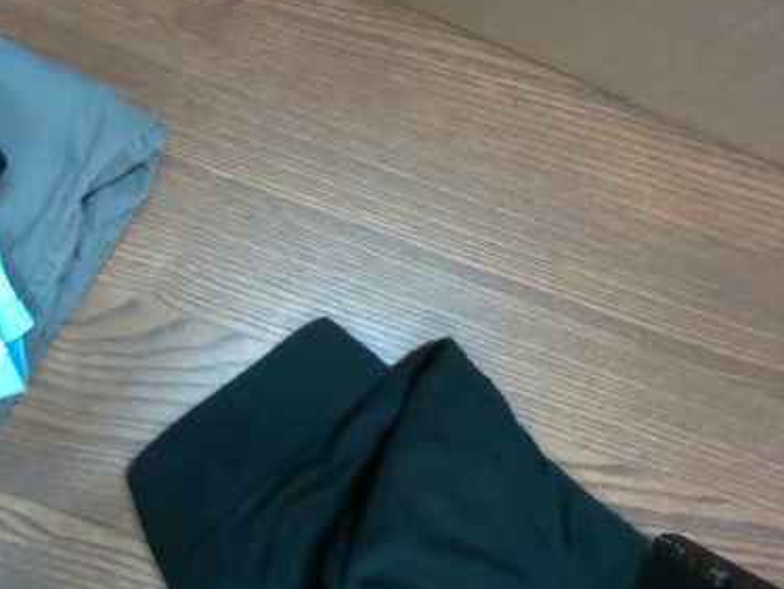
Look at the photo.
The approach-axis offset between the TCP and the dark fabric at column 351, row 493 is 23.3 centimeters.
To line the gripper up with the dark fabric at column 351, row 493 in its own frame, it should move 1.8 centimeters to the right and 18.7 centimeters down.
